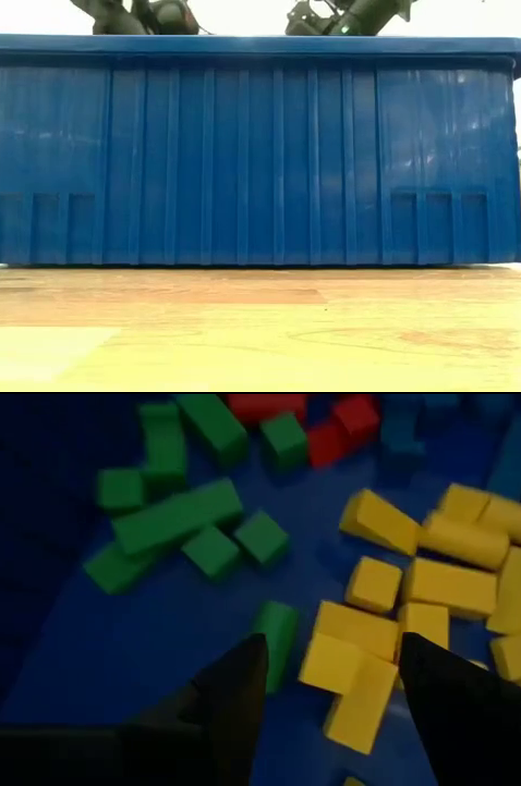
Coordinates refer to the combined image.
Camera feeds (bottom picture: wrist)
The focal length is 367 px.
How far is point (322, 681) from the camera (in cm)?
22.2
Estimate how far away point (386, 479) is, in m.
0.314
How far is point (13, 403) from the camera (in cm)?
19.0
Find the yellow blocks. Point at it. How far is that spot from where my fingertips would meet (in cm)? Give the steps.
Where the fingertips would meet: at (339, 649), depth ≈ 11.0 cm
Yellow blocks: at (451, 588), depth ≈ 26.1 cm
Forward = object depth − fingertip depth = 26.1 − 11.0 = 15.1 cm
Right of the fingertips ≈ 9.4 cm
Down from the fingertips ≈ -1.7 cm
Straight-line distance = √(forward² + right² + down²) = √(15.1² + 9.4² + (-1.7)²) = 17.9 cm
